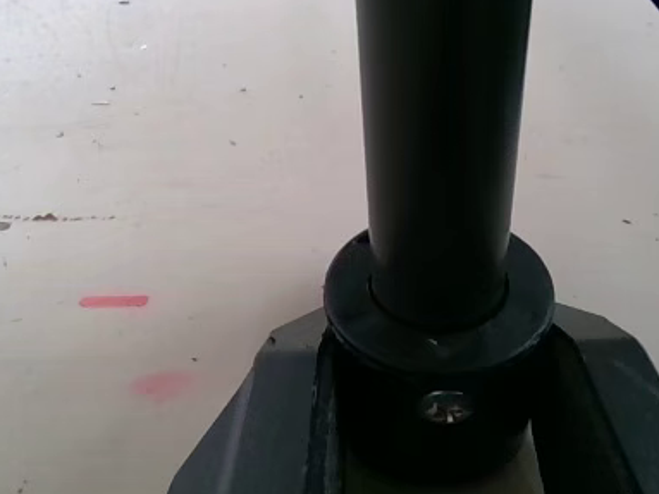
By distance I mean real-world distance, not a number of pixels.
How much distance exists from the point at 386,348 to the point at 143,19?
0.143 m

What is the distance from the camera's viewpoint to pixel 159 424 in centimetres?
10.0

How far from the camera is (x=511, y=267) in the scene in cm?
8.4

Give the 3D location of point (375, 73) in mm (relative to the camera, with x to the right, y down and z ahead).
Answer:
(5, -17, 66)

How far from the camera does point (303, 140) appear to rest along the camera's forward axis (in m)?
0.151

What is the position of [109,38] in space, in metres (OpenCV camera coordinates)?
(-0.057, -0.054, 0.181)

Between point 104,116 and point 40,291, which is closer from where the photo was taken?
point 40,291

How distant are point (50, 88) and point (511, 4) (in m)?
0.135

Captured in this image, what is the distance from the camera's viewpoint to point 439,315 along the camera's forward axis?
0.077m

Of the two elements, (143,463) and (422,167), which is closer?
(422,167)

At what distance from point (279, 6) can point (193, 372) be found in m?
0.124

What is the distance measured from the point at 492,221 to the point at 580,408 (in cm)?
2.2

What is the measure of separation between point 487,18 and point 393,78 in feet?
0.033

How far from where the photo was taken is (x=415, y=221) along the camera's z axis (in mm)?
72

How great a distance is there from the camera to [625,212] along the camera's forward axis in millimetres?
135

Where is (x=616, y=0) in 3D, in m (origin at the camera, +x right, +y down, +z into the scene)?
(0.089, -0.076, 0.206)

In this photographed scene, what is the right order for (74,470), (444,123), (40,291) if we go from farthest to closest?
1. (40,291)
2. (74,470)
3. (444,123)

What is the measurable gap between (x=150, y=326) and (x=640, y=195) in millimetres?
101

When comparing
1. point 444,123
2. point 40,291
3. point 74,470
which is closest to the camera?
point 444,123

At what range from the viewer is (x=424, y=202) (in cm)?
7.0

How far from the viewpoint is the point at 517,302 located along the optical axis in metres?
0.080

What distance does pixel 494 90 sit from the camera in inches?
2.53

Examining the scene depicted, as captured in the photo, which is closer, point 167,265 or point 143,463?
point 143,463
